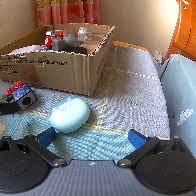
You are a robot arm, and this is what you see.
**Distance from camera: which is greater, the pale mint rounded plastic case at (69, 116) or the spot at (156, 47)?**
the spot at (156, 47)

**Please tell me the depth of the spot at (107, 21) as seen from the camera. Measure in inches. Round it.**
about 33 in

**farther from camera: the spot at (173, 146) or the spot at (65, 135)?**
the spot at (65, 135)

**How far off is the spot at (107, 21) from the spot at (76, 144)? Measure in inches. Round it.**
about 41 in

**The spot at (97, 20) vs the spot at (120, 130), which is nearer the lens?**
the spot at (120, 130)

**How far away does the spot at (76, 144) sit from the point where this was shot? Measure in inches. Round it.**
about 5 in

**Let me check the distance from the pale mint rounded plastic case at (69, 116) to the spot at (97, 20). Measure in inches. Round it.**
about 36 in

